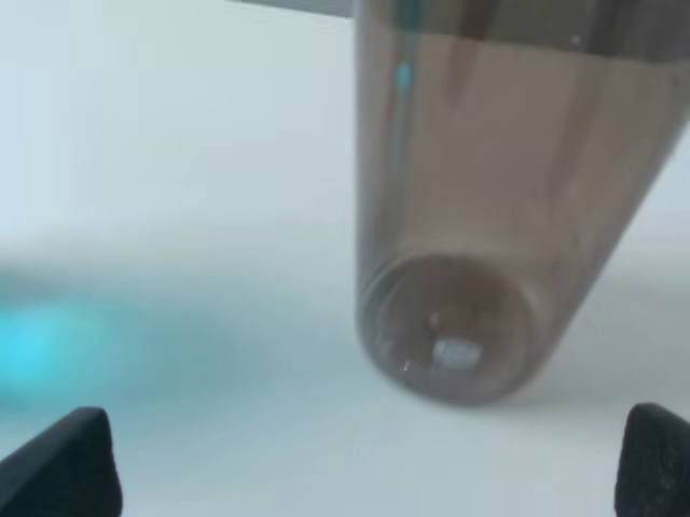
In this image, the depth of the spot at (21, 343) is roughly 9 inches.
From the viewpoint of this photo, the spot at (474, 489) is 8 inches away.
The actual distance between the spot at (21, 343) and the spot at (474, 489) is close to 6 inches.
